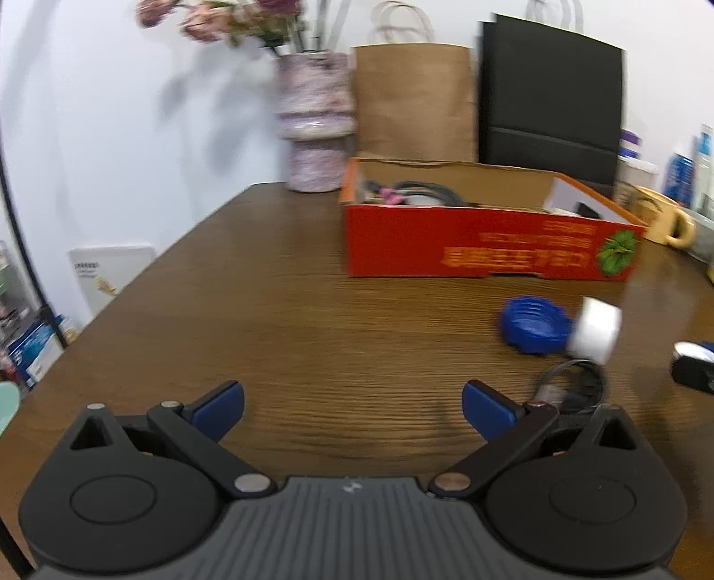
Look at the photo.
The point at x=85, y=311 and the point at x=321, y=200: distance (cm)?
It's about 107.1 cm.

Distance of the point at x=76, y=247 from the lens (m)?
Depth: 0.821 m.

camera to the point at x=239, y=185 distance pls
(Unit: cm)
67.8 cm.

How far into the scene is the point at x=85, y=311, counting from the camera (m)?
Around 0.967 m.

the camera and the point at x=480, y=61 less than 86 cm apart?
Yes.

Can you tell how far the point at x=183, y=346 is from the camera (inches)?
It's roughly 9.2 in from the lens.

